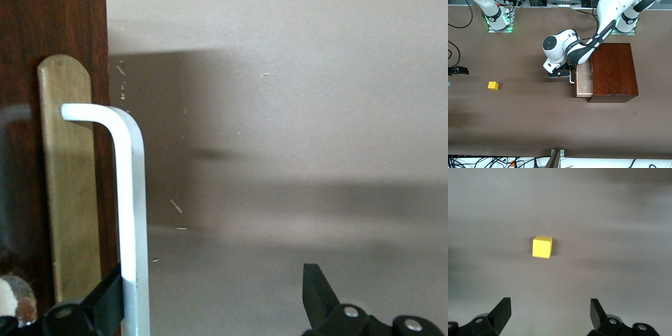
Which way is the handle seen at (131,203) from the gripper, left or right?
left
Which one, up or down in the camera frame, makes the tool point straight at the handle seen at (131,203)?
up
